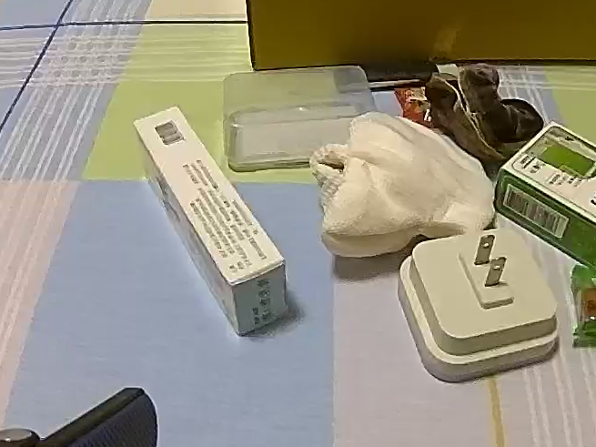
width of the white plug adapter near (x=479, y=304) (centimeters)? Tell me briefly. Maybe 6.5 cm.
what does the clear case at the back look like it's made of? transparent plastic
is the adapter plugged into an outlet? no, it's unplugged
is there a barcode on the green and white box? Yes, there's a barcode on the side of it.
